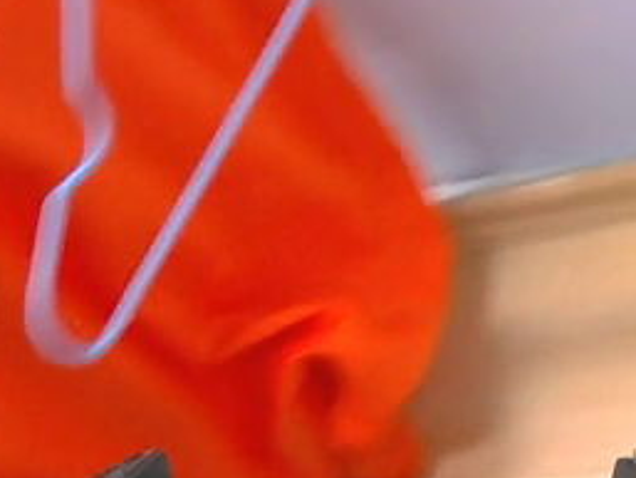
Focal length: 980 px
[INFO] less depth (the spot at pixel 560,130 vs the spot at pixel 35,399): The spot at pixel 35,399.
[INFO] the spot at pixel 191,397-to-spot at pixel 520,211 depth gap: 0.176 m.
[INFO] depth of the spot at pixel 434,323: 0.613 m.
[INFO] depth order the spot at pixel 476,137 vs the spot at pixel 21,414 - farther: The spot at pixel 476,137.
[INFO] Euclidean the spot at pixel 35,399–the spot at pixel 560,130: 0.453 m.
